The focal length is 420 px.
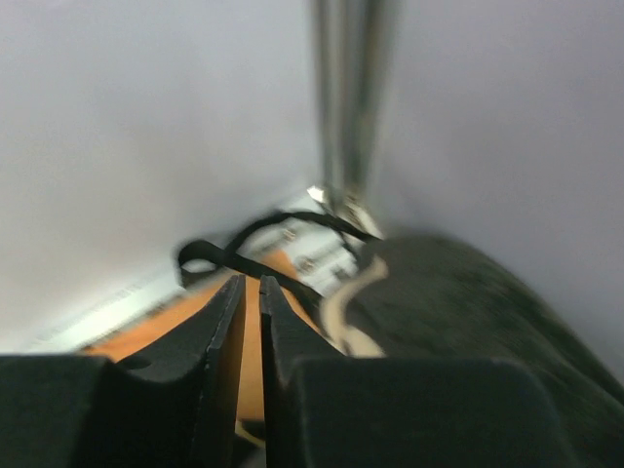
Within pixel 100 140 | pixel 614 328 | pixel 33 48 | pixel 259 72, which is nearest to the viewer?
pixel 33 48

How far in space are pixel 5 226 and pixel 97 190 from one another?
50mm

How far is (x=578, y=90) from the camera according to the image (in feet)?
0.419

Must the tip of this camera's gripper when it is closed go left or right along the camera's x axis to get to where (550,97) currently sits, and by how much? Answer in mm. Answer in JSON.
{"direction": "right", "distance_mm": 96}

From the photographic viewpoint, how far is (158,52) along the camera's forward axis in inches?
6.68

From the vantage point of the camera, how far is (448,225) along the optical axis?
248mm

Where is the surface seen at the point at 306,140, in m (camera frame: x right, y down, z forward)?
(-0.005, -0.066, 0.296)

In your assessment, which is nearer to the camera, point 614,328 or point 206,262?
point 614,328

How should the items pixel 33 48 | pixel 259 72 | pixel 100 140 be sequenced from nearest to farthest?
1. pixel 33 48
2. pixel 100 140
3. pixel 259 72

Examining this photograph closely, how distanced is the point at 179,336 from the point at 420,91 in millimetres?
163

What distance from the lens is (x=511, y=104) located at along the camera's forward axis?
0.154 m

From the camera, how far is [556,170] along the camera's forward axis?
0.501 feet

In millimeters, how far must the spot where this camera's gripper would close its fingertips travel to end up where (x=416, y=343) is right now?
112

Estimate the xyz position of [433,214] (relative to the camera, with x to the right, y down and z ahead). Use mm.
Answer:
(71, -11, 258)

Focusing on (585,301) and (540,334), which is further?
(540,334)

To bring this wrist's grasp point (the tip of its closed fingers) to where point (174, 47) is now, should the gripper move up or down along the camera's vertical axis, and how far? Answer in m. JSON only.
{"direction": "up", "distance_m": 0.098}

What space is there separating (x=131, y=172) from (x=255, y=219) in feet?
0.454

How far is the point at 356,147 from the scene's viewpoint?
0.984ft

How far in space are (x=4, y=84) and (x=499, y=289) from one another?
23.8 cm

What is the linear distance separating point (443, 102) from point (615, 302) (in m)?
0.101

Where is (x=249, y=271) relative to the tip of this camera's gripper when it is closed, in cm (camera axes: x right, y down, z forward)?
(-2.7, 1.0, 17.2)

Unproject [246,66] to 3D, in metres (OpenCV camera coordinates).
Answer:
(-0.033, -0.084, 0.206)

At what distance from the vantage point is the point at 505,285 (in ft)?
0.723

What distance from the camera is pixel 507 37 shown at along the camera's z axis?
0.140m

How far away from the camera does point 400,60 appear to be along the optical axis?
0.660 feet

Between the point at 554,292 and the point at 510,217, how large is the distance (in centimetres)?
3.7
